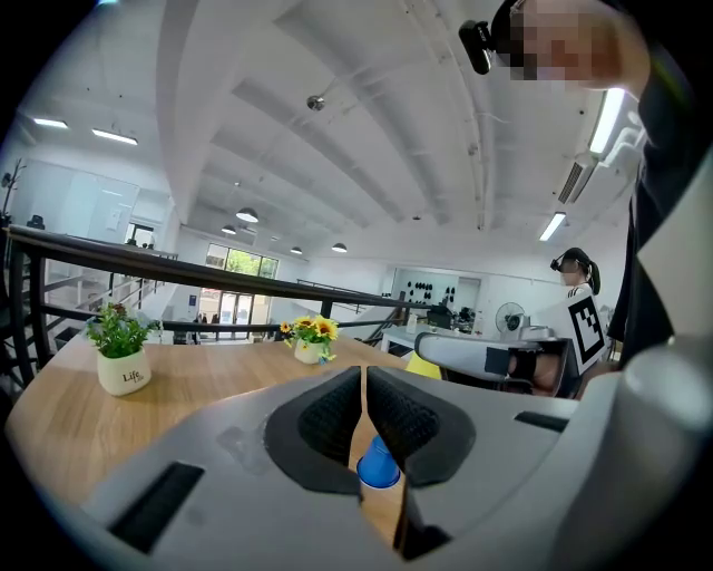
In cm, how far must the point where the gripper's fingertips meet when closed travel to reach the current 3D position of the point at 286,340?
52.3

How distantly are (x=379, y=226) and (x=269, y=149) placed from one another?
13.836 feet

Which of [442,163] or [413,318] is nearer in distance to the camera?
[413,318]

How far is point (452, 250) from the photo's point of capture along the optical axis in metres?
4.75

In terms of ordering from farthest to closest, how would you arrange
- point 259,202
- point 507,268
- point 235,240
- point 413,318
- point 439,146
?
point 235,240 → point 259,202 → point 507,268 → point 439,146 → point 413,318

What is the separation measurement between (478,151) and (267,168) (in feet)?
14.02

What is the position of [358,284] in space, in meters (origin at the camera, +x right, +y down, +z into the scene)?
(-0.080, -0.029, 6.358)

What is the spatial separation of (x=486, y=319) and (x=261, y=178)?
7.46 m

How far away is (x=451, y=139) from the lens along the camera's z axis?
205.2cm

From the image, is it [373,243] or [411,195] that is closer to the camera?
[411,195]

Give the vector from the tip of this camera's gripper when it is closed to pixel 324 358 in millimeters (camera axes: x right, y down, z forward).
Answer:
(-126, 188, 418)

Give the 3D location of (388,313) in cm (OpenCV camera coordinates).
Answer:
(84.2, 85.2, 501.3)

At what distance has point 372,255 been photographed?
6.15m

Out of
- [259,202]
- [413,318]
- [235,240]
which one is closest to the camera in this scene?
[413,318]

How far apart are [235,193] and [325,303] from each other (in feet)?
18.15

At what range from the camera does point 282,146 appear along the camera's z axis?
279.5cm

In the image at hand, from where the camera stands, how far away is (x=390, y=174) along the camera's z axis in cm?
345.4

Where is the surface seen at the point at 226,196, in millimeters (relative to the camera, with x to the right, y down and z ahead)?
(-4244, -2829, 4181)

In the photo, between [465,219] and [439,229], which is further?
[439,229]

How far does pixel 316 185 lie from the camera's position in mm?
4225

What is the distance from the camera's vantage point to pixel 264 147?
2763 mm

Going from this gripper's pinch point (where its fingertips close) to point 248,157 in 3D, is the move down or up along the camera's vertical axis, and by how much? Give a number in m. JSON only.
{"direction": "up", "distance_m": 2.952}

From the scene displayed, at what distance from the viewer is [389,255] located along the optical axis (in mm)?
5842

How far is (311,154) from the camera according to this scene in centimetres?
305.8

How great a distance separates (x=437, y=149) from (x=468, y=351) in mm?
3578

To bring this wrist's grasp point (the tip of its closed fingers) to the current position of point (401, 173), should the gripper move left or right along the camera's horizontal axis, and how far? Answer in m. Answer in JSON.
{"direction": "right", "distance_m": 0.917}

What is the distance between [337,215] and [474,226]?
4.46 meters
